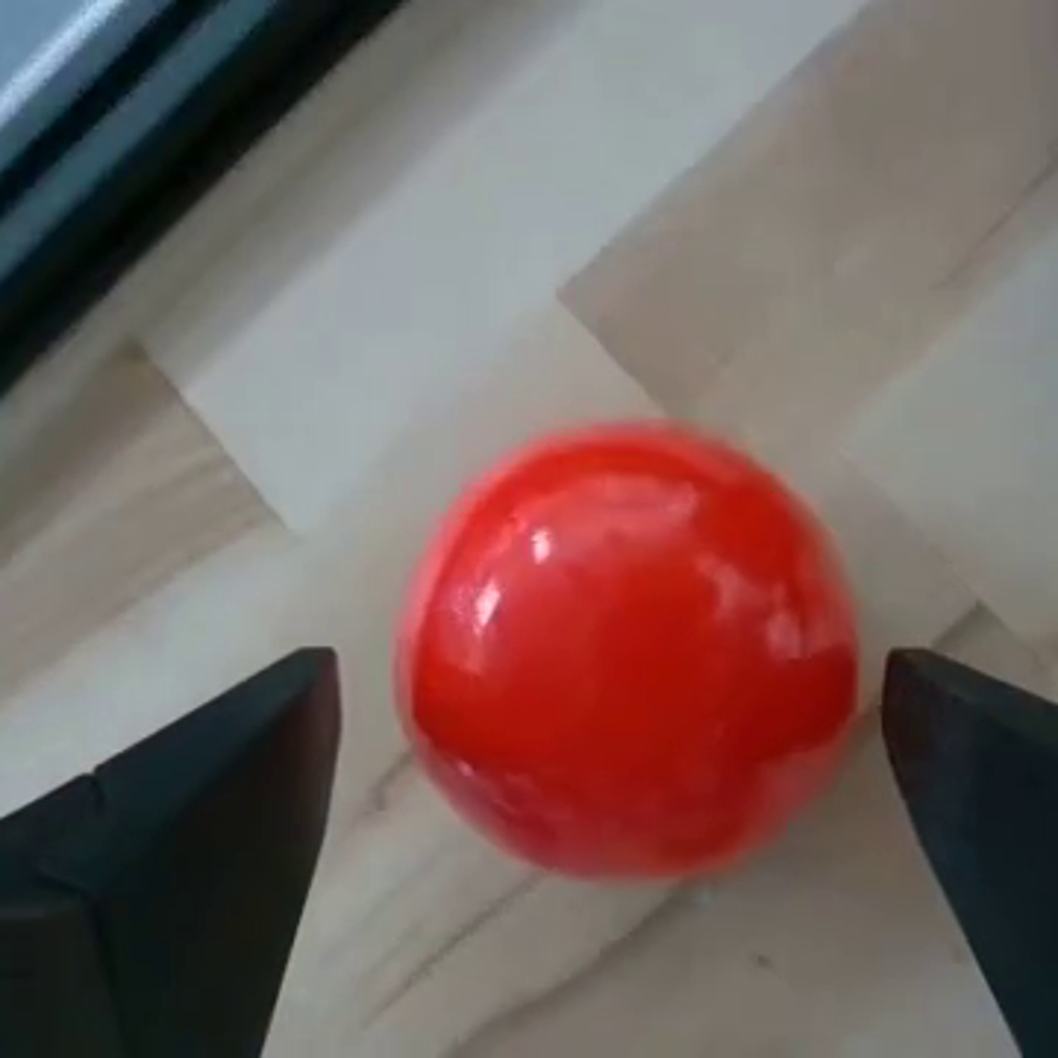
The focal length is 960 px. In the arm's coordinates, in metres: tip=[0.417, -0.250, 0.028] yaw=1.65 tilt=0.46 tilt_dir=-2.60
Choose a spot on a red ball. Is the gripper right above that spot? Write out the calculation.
Red ball: pixel (627, 650)
Going straight down, the gripper lands at: (640, 685)
Error right in the image ≈ -0.001 m
Error up in the image ≈ 0.005 m
Image right, in the arm's axes = (cos(yaw), sin(yaw)) = (cos(1.65), sin(1.65)) = (-0.079, 0.997)
Image up, in the arm's axes = (-sin(yaw), cos(yaw)) = (-0.997, -0.079)
Move = error right × image right + error up × image up = -0.001 × (-0.079, 0.997) + 0.005 × (-0.997, -0.079) = (-0.005, -0.001) m
Target = tip + move = (0.417, -0.250) + (-0.005, -0.001) = (0.412, -0.251) m
Length of the move = √((-0.005)² + (-0.001)²) = 0.005 m
Lined up (within 0.02 m)? 0.005 < 0.02, so yes
